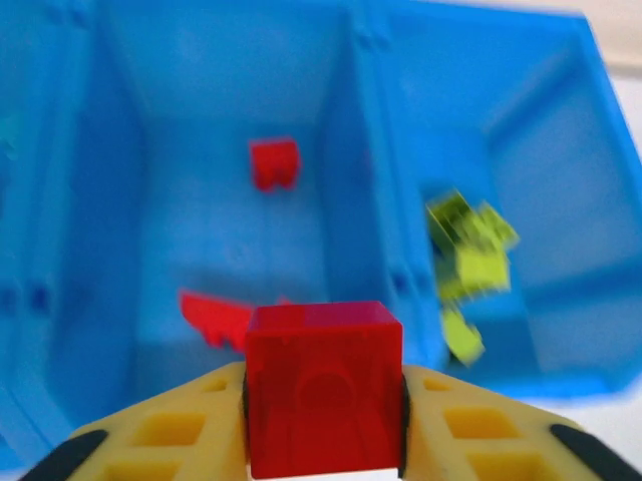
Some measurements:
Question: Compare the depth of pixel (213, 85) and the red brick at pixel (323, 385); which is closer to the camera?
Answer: Pretty sure it's the red brick at pixel (323, 385).

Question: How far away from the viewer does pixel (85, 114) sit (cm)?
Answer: Maybe 18.0 centimeters.

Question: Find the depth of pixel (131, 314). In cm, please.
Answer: Roughly 23.6 centimeters from the viewpoint.

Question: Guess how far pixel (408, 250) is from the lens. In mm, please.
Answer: Maybe 177 millimeters.

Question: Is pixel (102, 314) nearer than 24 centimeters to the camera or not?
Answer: Yep

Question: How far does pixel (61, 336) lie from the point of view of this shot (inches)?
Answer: 5.9 inches or so.

